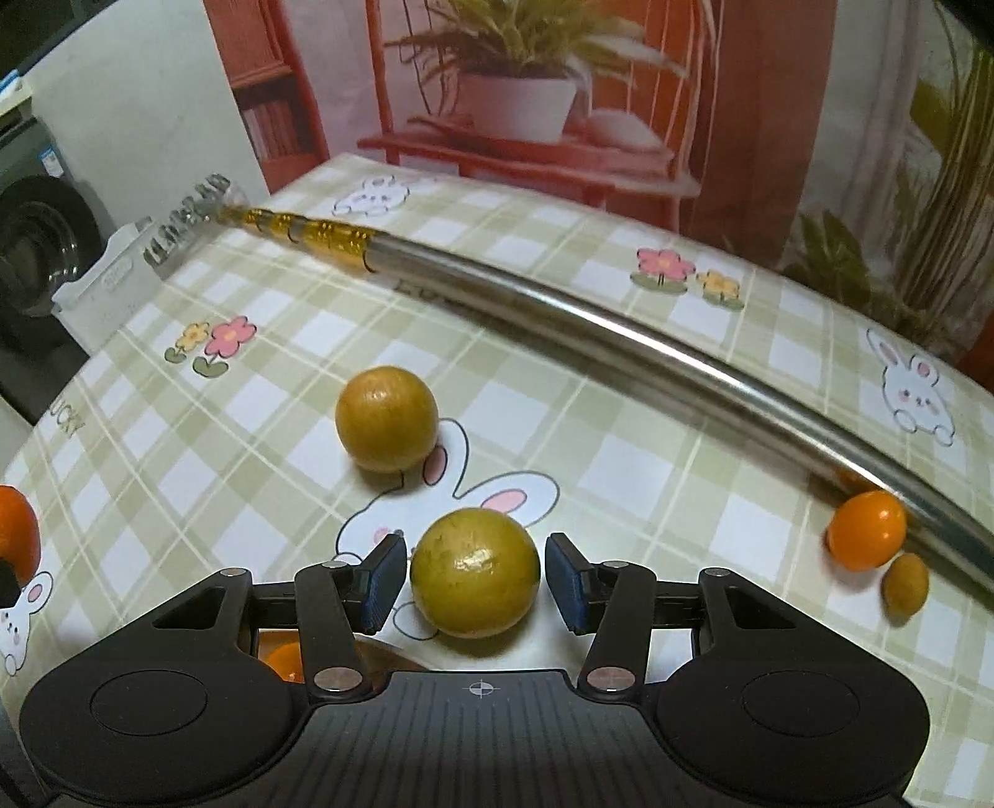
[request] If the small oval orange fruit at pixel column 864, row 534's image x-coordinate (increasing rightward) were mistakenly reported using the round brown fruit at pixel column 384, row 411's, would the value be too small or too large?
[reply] too small
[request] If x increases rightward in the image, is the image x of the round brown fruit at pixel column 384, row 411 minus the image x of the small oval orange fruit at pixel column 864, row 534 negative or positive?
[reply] negative
